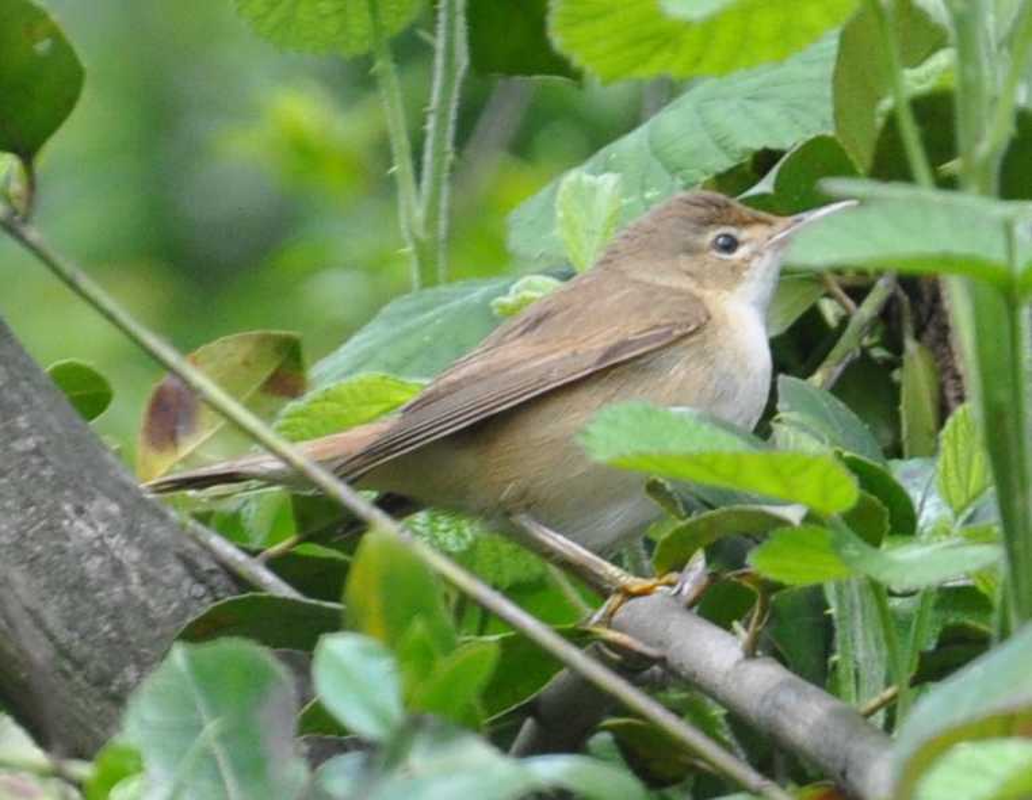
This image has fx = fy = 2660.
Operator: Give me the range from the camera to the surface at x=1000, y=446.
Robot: 31 centimeters.
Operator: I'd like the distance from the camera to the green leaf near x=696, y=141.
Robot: 47 centimeters or so.
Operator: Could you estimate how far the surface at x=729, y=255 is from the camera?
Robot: Depth: 61 centimeters.
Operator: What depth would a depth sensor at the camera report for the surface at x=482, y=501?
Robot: Roughly 54 centimeters.
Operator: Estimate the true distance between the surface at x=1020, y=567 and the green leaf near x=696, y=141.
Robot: Around 18 centimeters, point to point.
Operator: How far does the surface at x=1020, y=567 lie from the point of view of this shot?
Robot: 31 centimeters or so.
